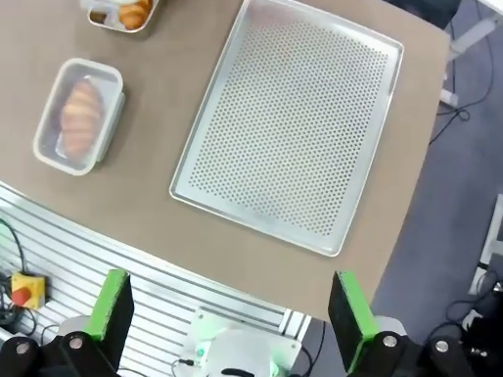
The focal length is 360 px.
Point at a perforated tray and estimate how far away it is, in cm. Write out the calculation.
Position in the image: (295, 122)
Opposite edges: (207, 89), (375, 152)
Span in the image = √((375 - 207)² + (152 - 89)²) = 179 px
Actual span ≈ 31.1 cm
Depth = focal length · actual span / span in the image = 360 · 31.1 / 179 = 62.5 cm
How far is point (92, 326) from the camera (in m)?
0.095
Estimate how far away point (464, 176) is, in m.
1.413
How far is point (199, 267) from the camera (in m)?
0.596
